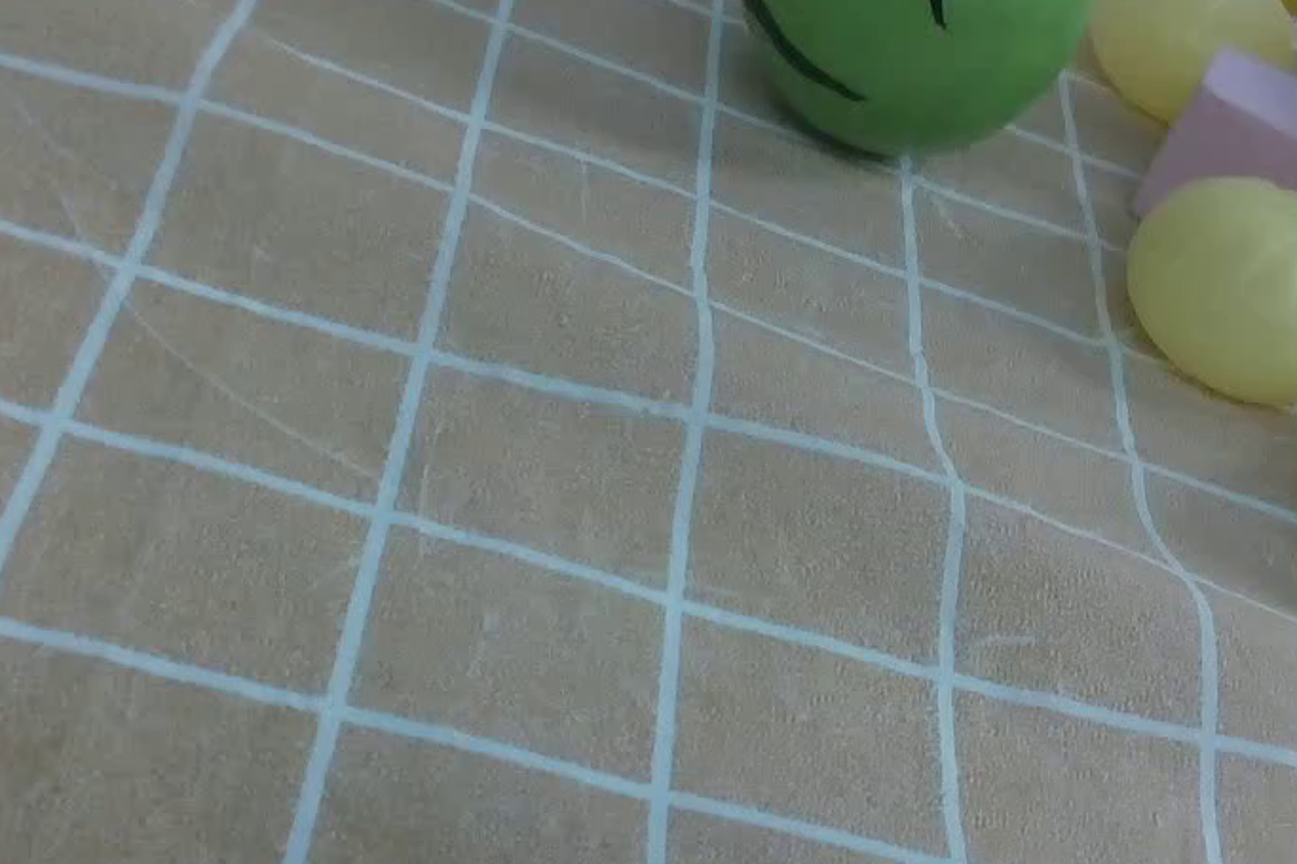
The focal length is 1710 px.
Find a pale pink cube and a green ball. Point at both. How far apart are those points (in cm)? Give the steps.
Pale pink cube: pixel (1259, 122), depth: about 39.6 cm
Green ball: pixel (914, 8), depth: about 34.4 cm
Offset across the image: about 8.7 cm
Depth offset = 39.6 - 34.4 = 5.2 cm
Total distance = sqrt(offset across the image^2 + depth offset^2) = sqrt(8.7^2 + 5.2^2) = 10.1 cm
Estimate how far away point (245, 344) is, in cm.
27.2
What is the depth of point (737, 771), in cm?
25.4
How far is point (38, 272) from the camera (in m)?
0.267
